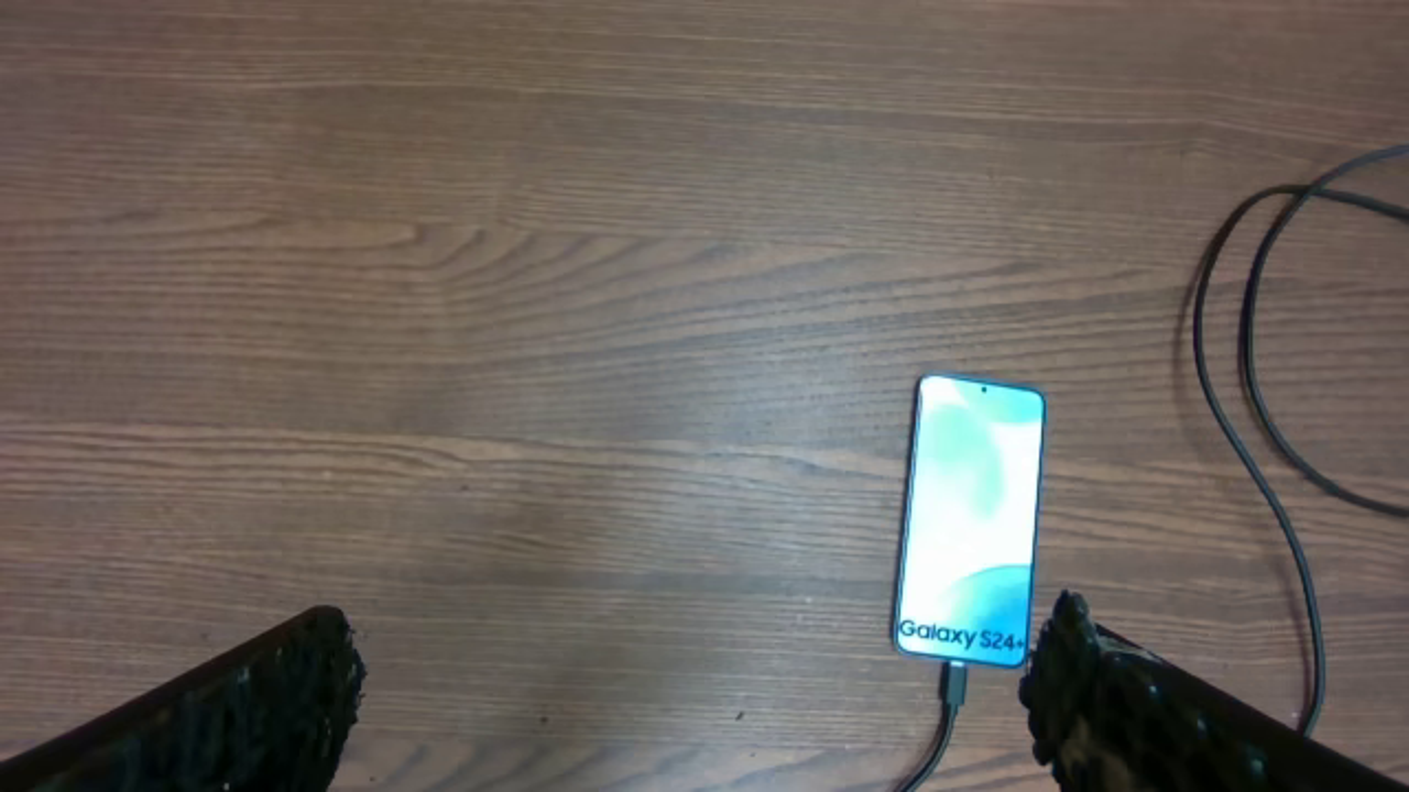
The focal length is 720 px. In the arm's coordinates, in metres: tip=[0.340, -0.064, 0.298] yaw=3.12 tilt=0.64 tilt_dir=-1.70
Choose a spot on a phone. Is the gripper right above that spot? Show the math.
Phone: at (980, 419)
Where the gripper would land: (655, 555)
Error right in the image ~ 0.185 m
Error up in the image ~ 0.079 m
Image right, in the arm's axes = (cos(yaw), sin(yaw)) = (cos(3.12), sin(3.12)) = (-1.000, 0.022)
Image up, in the arm's axes = (-sin(yaw), cos(yaw)) = (-0.022, -1.000)
Move = error right * image right + error up * image up = 0.185 * (-1.000, 0.022) + 0.079 * (-0.022, -1.000) = (-0.187, -0.075) m
Target = tip + move = (0.340, -0.064) + (-0.187, -0.075) = (0.153, -0.139) m
Distance to move = sqrt((-0.187)**2 + (-0.075)**2) = 0.201 m
Lined up (within 0.02 m)? 0.201 >= 0.02, so no
